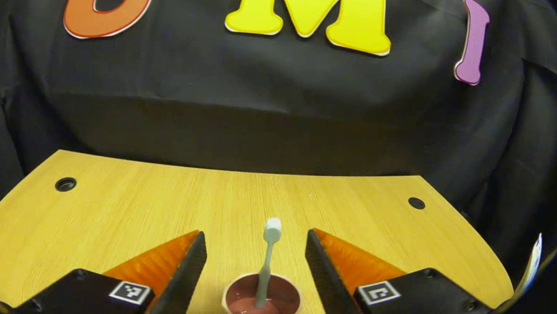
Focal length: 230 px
What is the distance between the camera and the spot at (330, 272), in inches? Round it. Number only. Answer: 4
How much more distant than the spot at (208, 71) is the spot at (417, 104), in inches? Round it. Number only. Answer: 4
What's the distance to the spot at (271, 268) from the camera position, in inches? Round it. Number only. Answer: 11
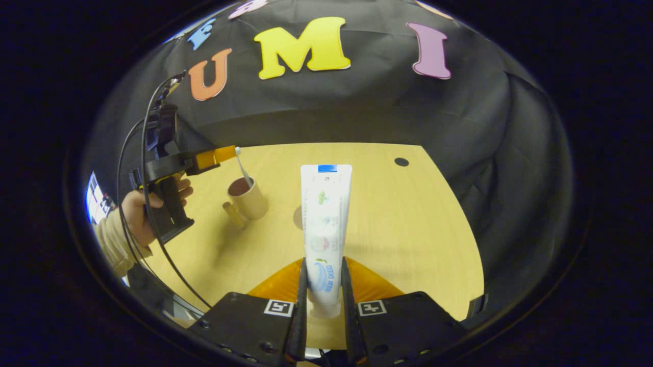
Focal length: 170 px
What is the distance between the camera and the white toothpaste tube @ (324, 224), in inches? Round it. Number only. Answer: 4
How much more distant than the wooden desktop @ (408, 229) is the spot at (383, 184), in inches? Round it. Number only. Answer: 5
What's the distance to the cup @ (248, 198) from the camera position, in inches? Round it. Number only. Answer: 13
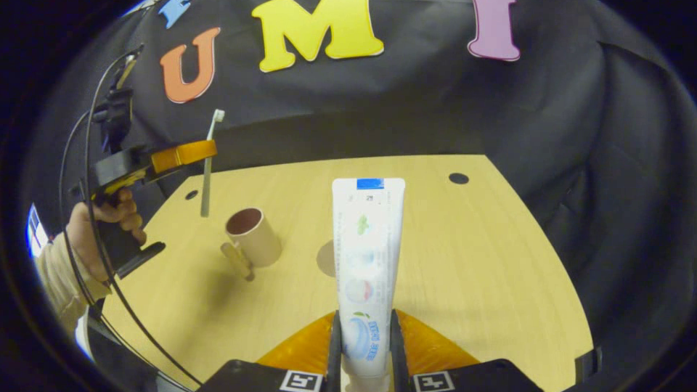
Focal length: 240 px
What is the distance between the camera and the brown round coaster @ (325, 258), in inches? Round it. Number only. Answer: 16
How much more distant than the white toothpaste tube @ (367, 234) is the spot at (526, 118), in inches? Round it. Number only. Answer: 16
What's the distance to the tan cup @ (254, 237) from the camera position, in inches? Round it. Number only. Answer: 14
